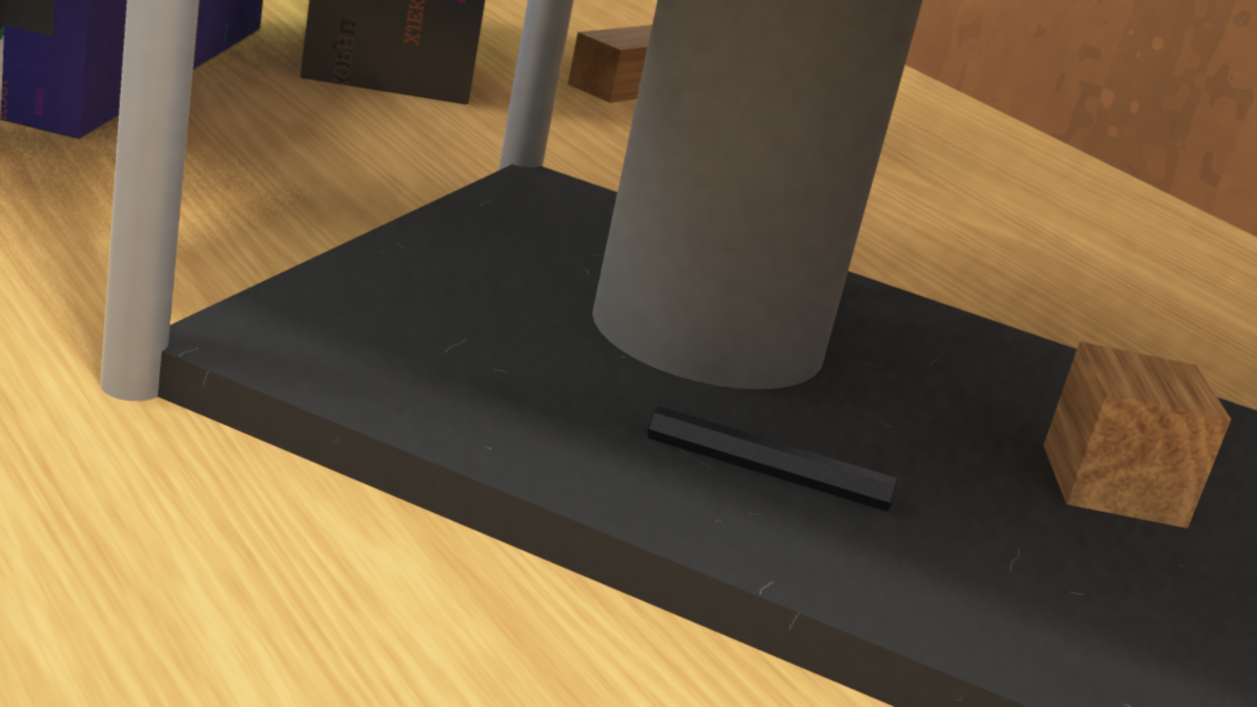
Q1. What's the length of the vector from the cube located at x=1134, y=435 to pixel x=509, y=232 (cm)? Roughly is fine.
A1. 21 cm

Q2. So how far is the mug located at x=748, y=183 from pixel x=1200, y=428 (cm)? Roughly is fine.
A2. 13 cm

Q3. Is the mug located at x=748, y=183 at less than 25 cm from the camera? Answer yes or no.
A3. no

